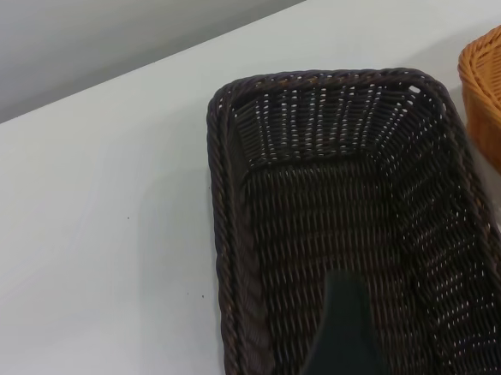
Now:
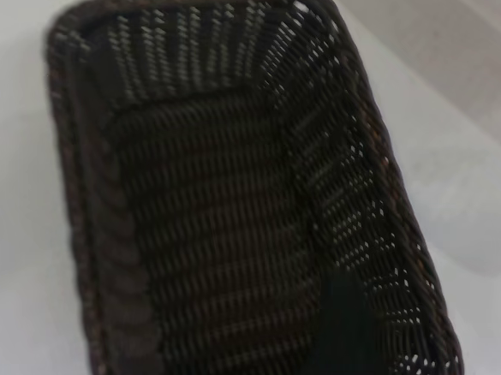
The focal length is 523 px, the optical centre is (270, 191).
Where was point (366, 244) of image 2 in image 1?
[466, 303]
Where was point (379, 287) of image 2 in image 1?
[478, 344]
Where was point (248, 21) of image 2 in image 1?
[368, 100]
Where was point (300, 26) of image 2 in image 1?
[412, 105]
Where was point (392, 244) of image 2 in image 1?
[492, 303]
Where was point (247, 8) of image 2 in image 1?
[368, 89]
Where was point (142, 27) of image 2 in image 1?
[282, 103]
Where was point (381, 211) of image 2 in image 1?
[482, 272]
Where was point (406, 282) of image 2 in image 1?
out of view
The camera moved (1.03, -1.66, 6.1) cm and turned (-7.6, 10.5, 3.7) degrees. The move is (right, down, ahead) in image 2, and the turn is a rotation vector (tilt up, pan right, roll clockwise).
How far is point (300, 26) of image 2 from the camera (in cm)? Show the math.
In image 1: (412, 105)
Lens distortion: small
Corrected for the turn = (412, 105) rotated by (7.6, -10.5, -3.7) degrees = (308, 29)
Parallax in x = 308 - 300 = 8 px, too small to triangulate
Estimated depth ≈ 40.6 cm
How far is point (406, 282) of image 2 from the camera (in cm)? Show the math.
In image 1: out of view, so can't triangulate
Estimated depth ≈ 34.8 cm
